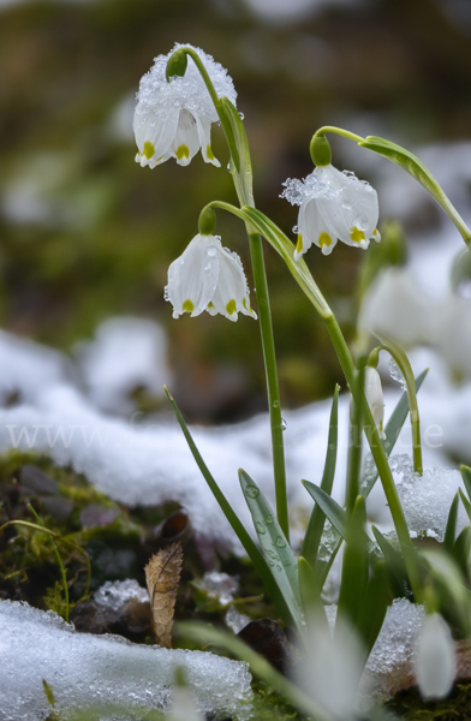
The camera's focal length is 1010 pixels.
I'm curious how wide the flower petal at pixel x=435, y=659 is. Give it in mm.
7 mm
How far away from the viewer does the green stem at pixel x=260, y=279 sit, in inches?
8.9 in
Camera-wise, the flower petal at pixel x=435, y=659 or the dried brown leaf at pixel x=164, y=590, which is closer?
the flower petal
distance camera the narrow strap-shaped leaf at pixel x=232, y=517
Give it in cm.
22.8 cm
